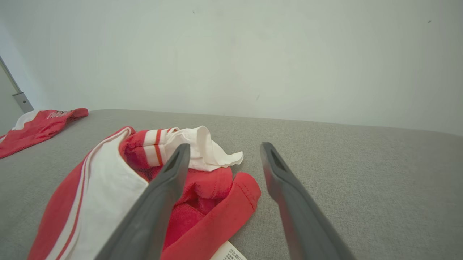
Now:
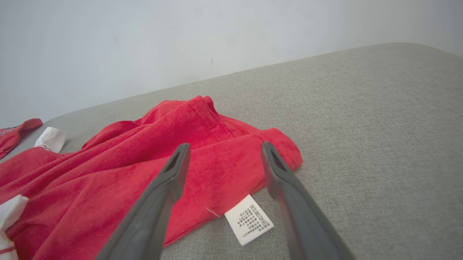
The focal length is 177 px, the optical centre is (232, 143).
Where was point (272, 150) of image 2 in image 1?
on the gripper
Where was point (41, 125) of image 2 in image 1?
[86, 115]
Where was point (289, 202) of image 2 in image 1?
on the gripper
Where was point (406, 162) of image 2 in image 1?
out of view
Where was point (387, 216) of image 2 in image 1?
out of view
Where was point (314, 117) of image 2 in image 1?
[369, 216]
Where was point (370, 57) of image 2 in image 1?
[430, 152]
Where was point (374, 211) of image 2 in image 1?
out of view
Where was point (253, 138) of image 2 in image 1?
hidden
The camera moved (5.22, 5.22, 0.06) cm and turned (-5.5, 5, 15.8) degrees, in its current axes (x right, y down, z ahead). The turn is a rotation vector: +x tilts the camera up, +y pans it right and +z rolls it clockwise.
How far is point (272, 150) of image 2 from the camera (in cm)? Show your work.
Match in image 1: it moves with the camera, so can't triangulate
Depth by eye ~ 10.2 cm
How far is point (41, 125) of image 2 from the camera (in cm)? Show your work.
Match in image 1: (86, 115)
Lens distortion: too large to triangulate
Depth by eye ~ 48.9 cm
